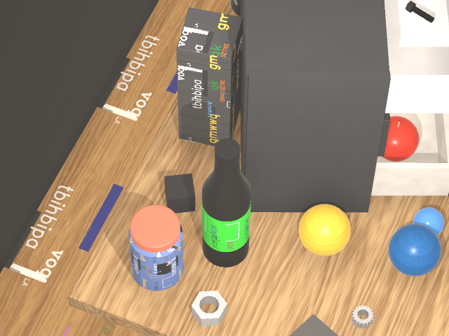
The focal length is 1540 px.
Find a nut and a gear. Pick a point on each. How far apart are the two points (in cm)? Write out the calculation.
Nut: at (209, 299), depth ≈ 192.9 cm
Gear: at (365, 312), depth ≈ 192.6 cm
Difference across the image ≈ 19.6 cm
Depth difference = 192.9 − 192.6 = 0.3 cm
Straight-line distance = √(difference across the image² + depth difference²) = √(19.6² + 0.3²) = 19.6 cm
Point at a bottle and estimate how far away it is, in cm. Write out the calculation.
Location: (226, 208)
Edge pixels: (202, 202), (250, 202)
Span in pixels = 250 − 202 = 48 px
Real span ≈ 5.9 cm
Distance from the camera = focal length × real span / span in pixels = 1540 × 5.9 / 48 = 189.3 cm
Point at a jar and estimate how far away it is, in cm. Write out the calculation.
Location: (156, 248)
Edge pixels: (130, 248), (183, 247)
Span in pixels = √((183 − 130)² + (248 − 247)²) = 53 px
Real span ≈ 6.5 cm
Distance from the camera = focal length × real span / span in pixels = 1540 × 6.5 / 53 = 188.9 cm
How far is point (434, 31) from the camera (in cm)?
191.8
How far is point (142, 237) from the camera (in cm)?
186.0
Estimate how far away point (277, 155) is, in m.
1.898
